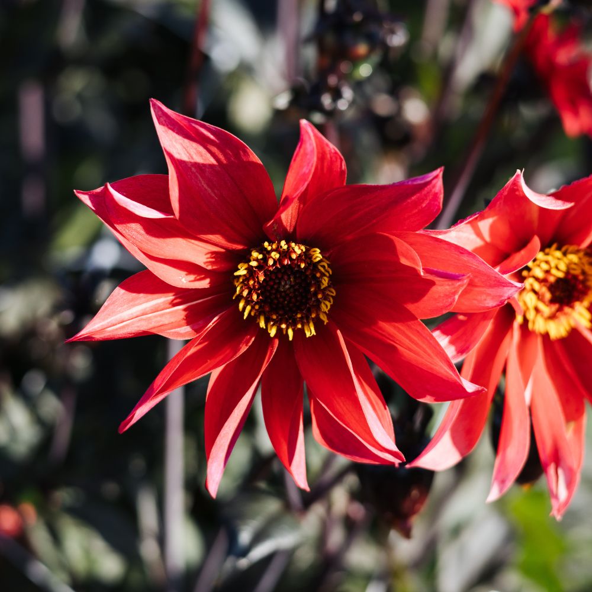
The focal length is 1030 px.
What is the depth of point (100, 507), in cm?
35.9
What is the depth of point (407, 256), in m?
0.227
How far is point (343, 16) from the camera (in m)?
0.263
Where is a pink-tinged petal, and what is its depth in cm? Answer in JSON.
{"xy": [512, 428], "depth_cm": 24.1}
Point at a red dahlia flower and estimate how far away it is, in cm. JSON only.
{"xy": [287, 290], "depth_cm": 25.4}
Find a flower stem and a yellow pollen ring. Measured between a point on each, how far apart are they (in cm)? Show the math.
Flower stem: at (481, 133), depth ≈ 27.3 cm
Yellow pollen ring: at (285, 288), depth ≈ 25.4 cm
Difference across the image ≈ 6.6 cm
Depth difference = 27.3 − 25.4 = 1.9 cm
Straight-line distance = √(difference across the image² + depth difference²) = √(6.6² + 1.9²) = 6.9 cm
